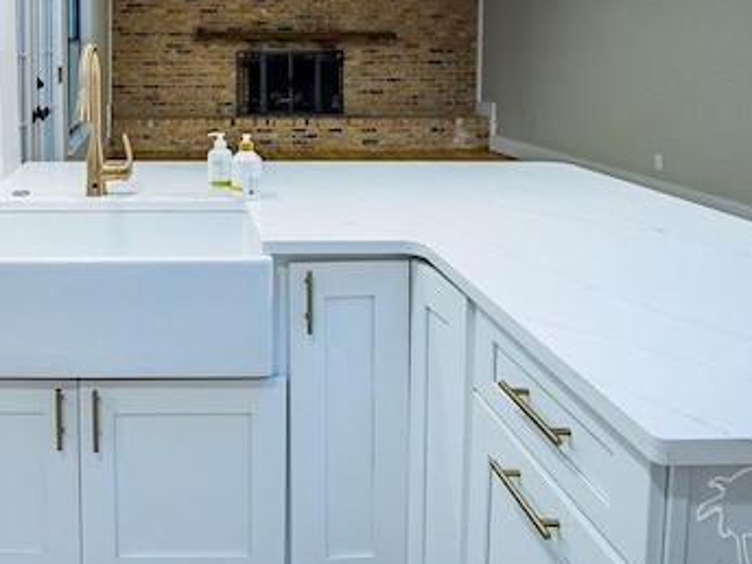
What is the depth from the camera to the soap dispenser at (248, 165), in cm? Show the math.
Opposite edges: (248, 133), (245, 198)
Physical size parallel to the image plane ≈ 16.1 cm
Size in the image = sqrt((248 - 245)^2 + (198 - 133)^2) = 65 px
Focal length ≈ 920 px
Distance = focal length * physical size / size in the image = 920 * 16.1 / 65 = 227.9 cm
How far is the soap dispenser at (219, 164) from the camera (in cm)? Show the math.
Opposite edges: (220, 131), (218, 190)
Physical size parallel to the image plane ≈ 15.1 cm
Size in the image = sqrt((220 - 218)^2 + (190 - 131)^2) = 59 px
Distance = focal length * physical size / size in the image = 920 * 15.1 / 59 = 235.5 cm
